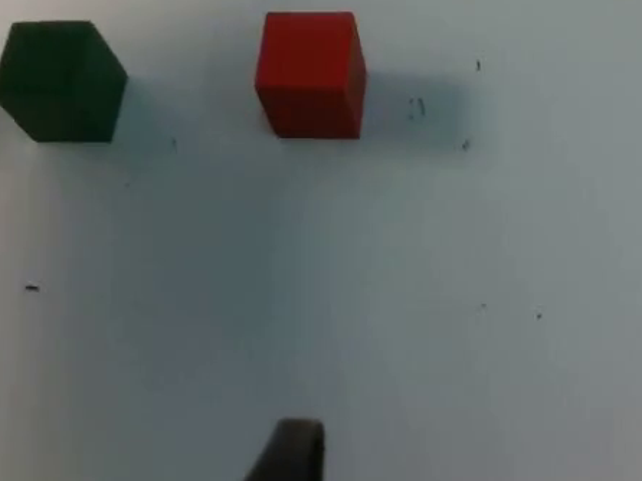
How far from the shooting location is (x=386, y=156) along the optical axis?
489mm

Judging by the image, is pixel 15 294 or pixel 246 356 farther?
pixel 15 294

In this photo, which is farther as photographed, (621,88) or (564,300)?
(621,88)

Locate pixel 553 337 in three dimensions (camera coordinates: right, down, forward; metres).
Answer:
(0.114, 0.048, 0.426)

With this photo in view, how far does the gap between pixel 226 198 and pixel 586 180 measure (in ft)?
0.646

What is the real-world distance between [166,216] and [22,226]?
86mm

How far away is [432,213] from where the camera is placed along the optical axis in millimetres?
468

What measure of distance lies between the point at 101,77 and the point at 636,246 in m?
0.311

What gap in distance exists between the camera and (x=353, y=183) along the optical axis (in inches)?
19.11

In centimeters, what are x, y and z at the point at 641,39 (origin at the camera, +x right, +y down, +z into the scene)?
(18.0, -11.3, 49.1)

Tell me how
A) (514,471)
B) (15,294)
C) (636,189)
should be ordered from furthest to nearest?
(15,294) > (636,189) > (514,471)

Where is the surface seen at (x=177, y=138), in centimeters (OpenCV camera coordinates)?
(-8.4, -6.0, 52.2)

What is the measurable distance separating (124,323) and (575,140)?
262 millimetres

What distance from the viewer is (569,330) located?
16.77 inches

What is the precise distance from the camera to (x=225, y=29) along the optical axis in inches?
21.71

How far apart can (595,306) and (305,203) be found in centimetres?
16.3

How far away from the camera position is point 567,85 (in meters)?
0.487

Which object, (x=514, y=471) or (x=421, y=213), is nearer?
(x=514, y=471)

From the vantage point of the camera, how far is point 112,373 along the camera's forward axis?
0.463 m

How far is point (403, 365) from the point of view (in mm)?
434

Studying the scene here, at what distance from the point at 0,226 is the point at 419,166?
0.799 ft

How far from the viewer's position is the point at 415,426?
1.377 ft

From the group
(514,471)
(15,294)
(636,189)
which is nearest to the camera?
(514,471)
